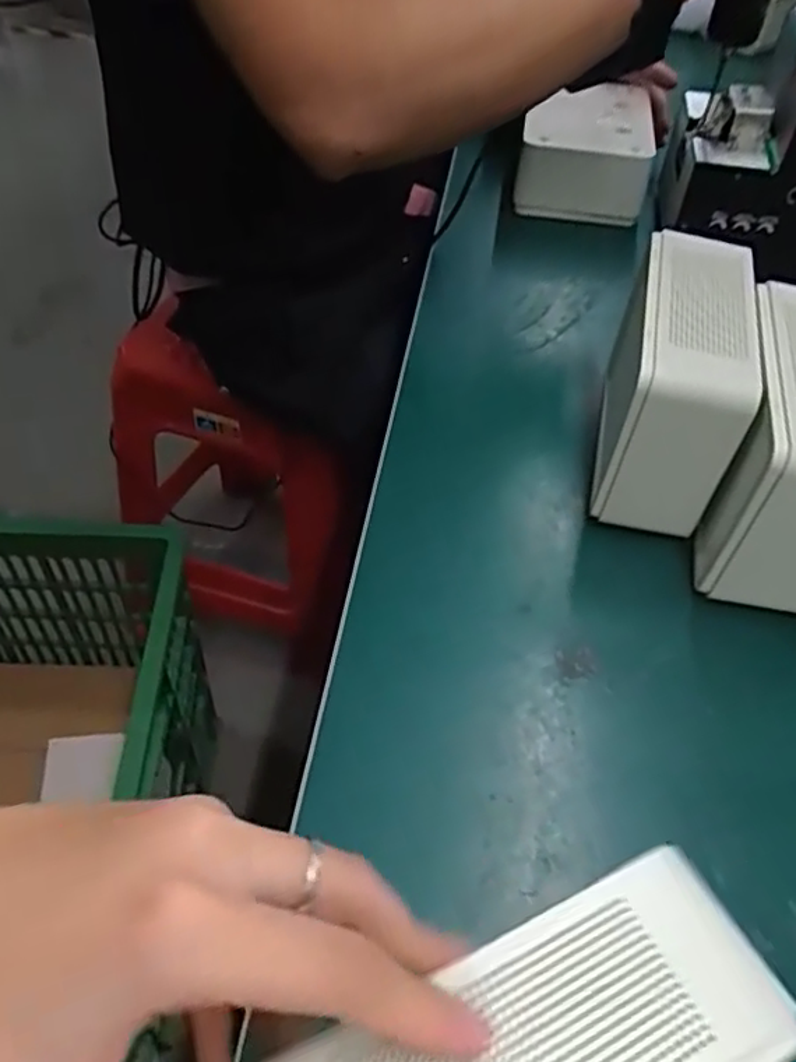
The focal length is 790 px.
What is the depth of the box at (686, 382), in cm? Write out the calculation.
Edges: (717, 241), (651, 532)
Actual span ≈ 16.0 cm
Span in the image = √((717 - 651)² + (532 - 241)²) = 298 px
Depth = focal length · actual span / span in the image = 790 · 16.0 / 298 = 42.4 cm
